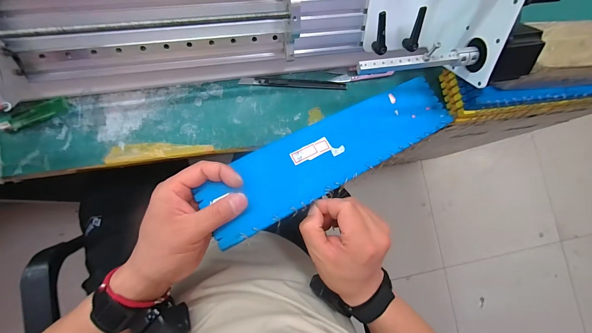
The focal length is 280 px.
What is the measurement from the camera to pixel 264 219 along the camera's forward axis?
0.295 m

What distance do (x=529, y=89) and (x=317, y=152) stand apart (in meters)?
0.329

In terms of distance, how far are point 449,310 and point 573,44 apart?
1.149 m

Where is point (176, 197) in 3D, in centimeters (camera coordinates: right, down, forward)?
(-11.7, 3.0, 27.8)

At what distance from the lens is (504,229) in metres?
1.226

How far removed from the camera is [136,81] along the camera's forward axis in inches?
14.25

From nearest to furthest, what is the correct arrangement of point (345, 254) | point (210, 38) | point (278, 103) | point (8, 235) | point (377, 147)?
point (345, 254) → point (210, 38) → point (377, 147) → point (278, 103) → point (8, 235)

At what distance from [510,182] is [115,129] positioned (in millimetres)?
1479

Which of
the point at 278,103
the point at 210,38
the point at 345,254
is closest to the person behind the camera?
the point at 345,254

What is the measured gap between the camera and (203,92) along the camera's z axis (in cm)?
38.7

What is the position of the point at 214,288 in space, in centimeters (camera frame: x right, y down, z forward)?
(-9.6, 14.4, 33.6)

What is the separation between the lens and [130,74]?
0.349 metres

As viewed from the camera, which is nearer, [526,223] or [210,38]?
[210,38]

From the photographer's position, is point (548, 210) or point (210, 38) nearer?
point (210, 38)

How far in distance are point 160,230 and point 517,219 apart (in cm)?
145.4

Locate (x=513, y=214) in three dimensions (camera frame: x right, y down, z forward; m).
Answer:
(0.937, 0.207, 1.227)

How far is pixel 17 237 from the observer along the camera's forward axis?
1.185 metres

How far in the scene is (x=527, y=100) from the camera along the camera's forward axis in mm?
404

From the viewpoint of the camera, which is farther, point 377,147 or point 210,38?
point 377,147

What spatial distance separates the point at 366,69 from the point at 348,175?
11.8 centimetres

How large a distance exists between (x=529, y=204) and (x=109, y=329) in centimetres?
153.7

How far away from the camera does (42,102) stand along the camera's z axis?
36.0 centimetres

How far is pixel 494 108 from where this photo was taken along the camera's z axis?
41.3 cm
